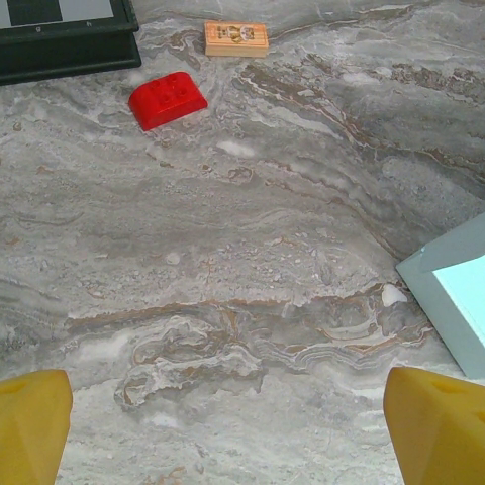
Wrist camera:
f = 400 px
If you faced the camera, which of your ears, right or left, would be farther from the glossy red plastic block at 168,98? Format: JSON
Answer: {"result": "left"}
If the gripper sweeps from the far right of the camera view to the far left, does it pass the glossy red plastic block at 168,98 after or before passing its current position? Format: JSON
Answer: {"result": "after"}
